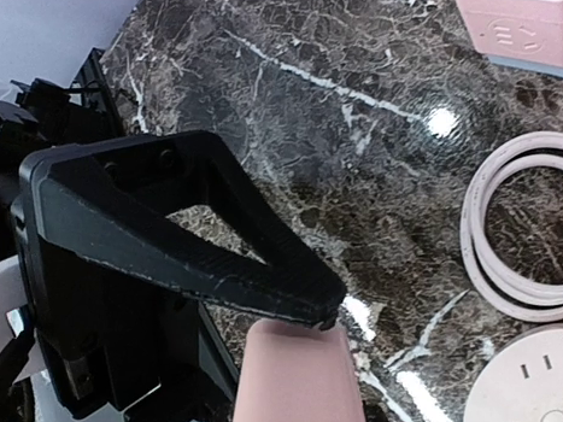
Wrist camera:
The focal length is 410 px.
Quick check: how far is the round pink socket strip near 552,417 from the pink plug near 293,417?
17.5 cm
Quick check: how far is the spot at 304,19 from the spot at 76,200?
31.3 cm
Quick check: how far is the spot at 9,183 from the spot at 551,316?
29.9 cm
